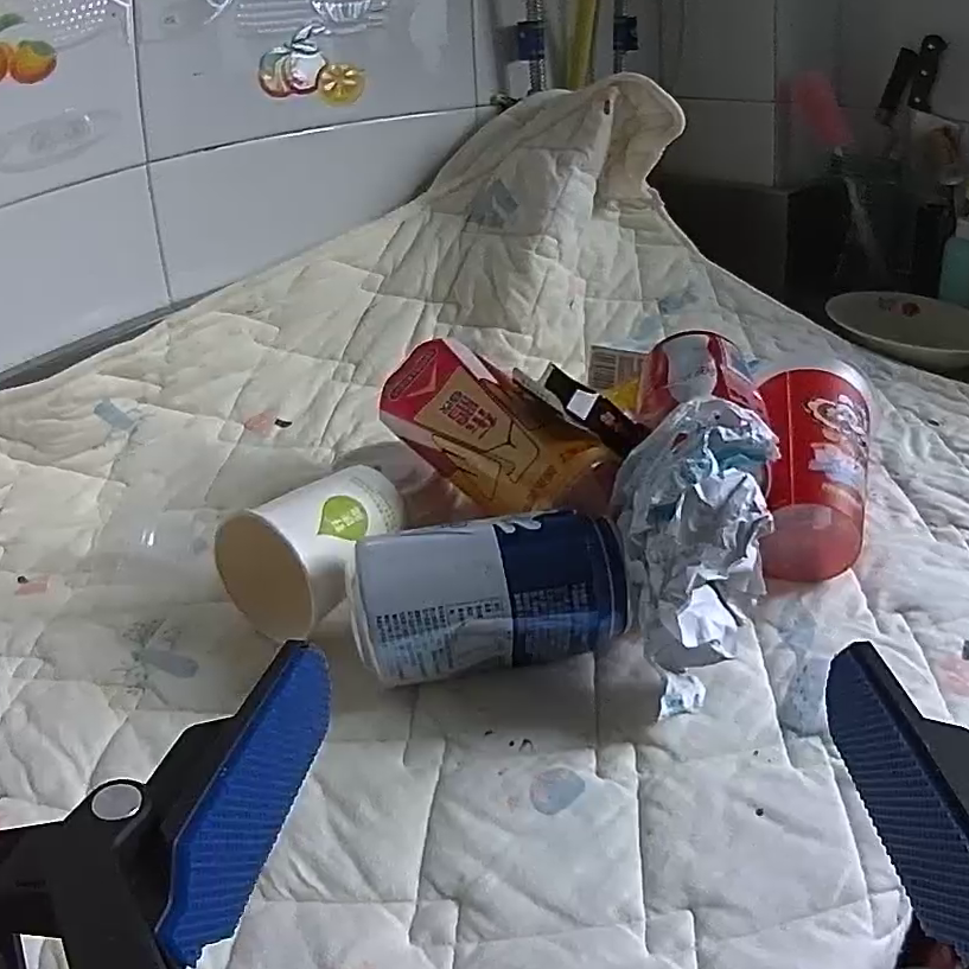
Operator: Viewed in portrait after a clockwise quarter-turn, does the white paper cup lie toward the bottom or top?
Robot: top
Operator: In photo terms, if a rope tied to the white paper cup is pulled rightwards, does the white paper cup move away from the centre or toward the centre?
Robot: toward the centre
